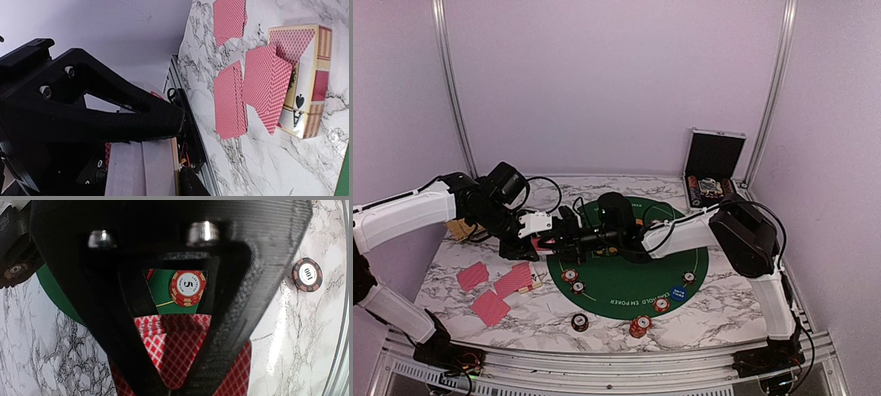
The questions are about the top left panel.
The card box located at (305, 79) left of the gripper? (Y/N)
N
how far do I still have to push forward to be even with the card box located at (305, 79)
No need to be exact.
6 centimetres from the fingertips.
